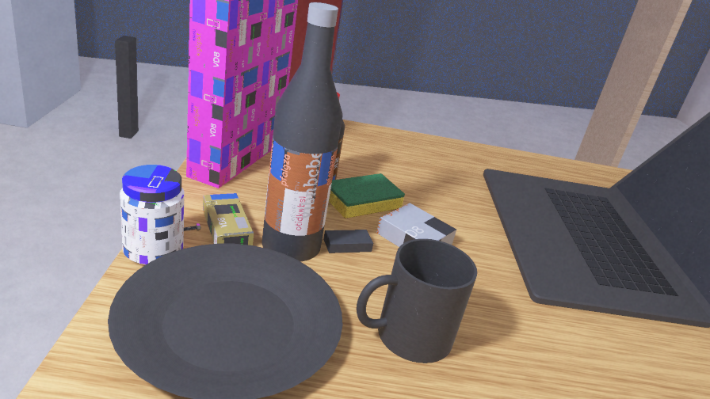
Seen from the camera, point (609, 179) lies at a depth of 109.3 cm.
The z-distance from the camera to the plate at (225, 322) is 59.0 cm.
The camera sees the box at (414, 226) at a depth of 77.1 cm.
